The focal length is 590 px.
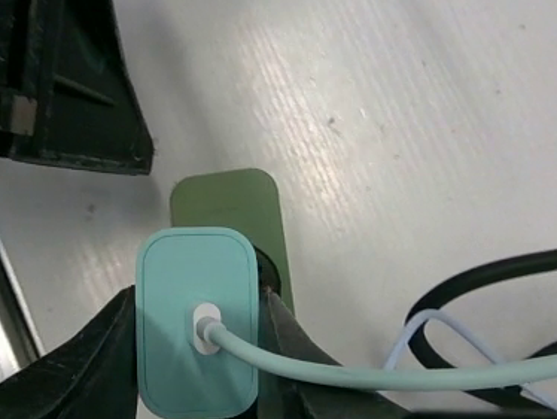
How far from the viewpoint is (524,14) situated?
288 mm

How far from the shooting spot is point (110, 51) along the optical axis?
0.199 metres

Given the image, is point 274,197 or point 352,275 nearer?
point 274,197

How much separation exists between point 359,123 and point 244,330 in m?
0.167

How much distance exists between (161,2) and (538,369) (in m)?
0.253

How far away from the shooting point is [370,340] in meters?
0.263

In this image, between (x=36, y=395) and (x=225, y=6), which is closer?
(x=36, y=395)

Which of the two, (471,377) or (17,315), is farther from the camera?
(17,315)

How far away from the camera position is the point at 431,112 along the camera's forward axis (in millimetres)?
280

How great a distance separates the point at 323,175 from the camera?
274mm

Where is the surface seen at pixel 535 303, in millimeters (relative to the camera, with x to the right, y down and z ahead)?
(112, 42, 267)

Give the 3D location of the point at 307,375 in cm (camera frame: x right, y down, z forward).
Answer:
(0.4, 2.5, 9.0)

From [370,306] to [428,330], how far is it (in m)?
0.027

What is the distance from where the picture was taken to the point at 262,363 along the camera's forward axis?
0.100 meters

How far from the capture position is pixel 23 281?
264mm

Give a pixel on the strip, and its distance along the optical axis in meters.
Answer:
(231,197), 0.242 meters

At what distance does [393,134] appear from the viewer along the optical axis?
278 mm

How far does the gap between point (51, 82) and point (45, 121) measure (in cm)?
1.1
